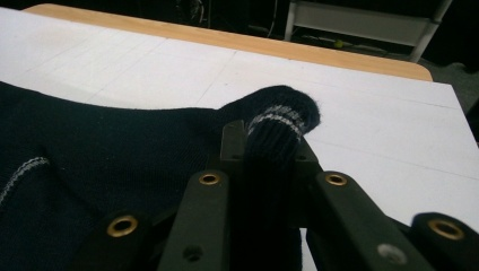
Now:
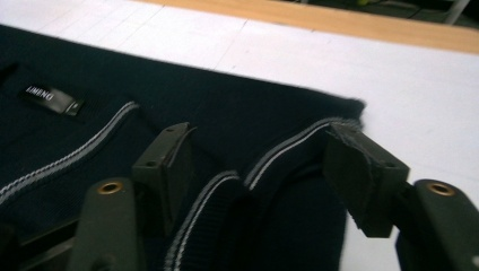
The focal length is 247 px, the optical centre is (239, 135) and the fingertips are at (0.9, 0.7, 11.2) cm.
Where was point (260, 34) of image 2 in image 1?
[247, 61]
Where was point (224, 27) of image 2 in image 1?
[217, 55]
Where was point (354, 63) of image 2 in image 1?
[321, 83]
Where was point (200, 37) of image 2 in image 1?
[198, 62]
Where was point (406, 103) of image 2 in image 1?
[360, 111]
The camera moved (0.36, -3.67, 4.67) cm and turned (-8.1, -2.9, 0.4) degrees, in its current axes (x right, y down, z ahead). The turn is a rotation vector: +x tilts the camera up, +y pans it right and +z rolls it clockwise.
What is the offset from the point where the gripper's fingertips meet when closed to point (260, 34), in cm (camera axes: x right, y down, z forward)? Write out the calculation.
In image 1: (247, 61)
Lens distortion: small
With the camera's turn undone = (247, 61) rotated by (8.1, 2.9, -0.4) degrees = (260, 21)
Parallax in y = 21 − 34 = -13 px
Pixels from centre = 21 − 135 = -114 px
Depth = (focal length × move down − pixels from centre × move ahead) ÷ parallax = (247 × (-3.67) − (-114) × 4.67) ÷ (-13) = (-906.49 − (-532.38)) ÷ (-13) = -374.11 ÷ (-13) = 28.8 cm
Right of the camera = (x − centre x) × depth ÷ focal length = (260 − 239) × 28.8 ÷ 247 = 2.4 cm
Down from the camera = (y − centre y) × depth ÷ focal length = (34 − 135) × 28.8 ÷ 247 = -11.8 cm
Offset = (right, down, depth) − fingertips = (2.4, -11.8, 28.8) − (0.9, 0.7, 11.2) = (1.5, -12.5, 17.6) cm
Between the fingers? no
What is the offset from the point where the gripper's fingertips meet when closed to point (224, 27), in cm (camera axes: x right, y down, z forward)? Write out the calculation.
In image 1: (217, 55)
Lens distortion: small
With the camera's turn undone = (217, 55) rotated by (8.1, 2.9, -0.4) degrees = (228, 15)
Parallax in y = 15 − 27 = -12 px
Pixels from centre = 15 − 135 = -120 px
Depth = (focal length × move down − pixels from centre × move ahead) ÷ parallax = (247 × (-3.67) − (-120) × 4.67) ÷ (-12) = (-906.49 − (-560.4)) ÷ (-12) = -346.09 ÷ (-12) = 28.8 cm
Right of the camera = (x − centre x) × depth ÷ focal length = (224 − 239) × 28.8 ÷ 247 = -1.7 cm
Down from the camera = (y − centre y) × depth ÷ focal length = (27 − 135) × 28.8 ÷ 247 = -12.6 cm
Offset = (right, down, depth) − fingertips = (-1.7, -12.6, 28.8) − (0.9, 0.7, 11.2) = (-2.6, -13.3, 17.6) cm
Between the fingers? no
